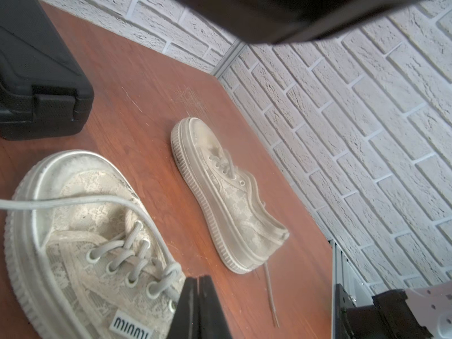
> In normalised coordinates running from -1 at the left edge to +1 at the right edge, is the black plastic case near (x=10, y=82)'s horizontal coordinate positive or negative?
negative
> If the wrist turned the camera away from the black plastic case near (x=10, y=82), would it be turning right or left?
right
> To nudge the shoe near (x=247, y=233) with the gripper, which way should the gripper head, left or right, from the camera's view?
right
